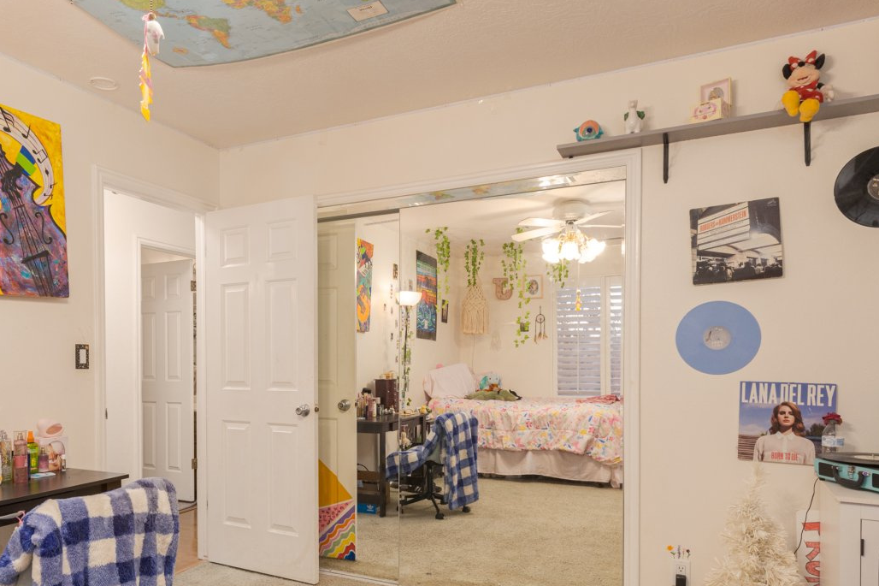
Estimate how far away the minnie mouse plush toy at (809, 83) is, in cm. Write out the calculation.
Endpoints: (809, 51), (809, 124)
True size ≈ 27.2 cm
Apparent size = 124 - 51 = 73 px
Focal length ≈ 660 px
Distance from the camera = focal length × true size / apparent size = 660 × 27.2 / 73 = 245.9 cm
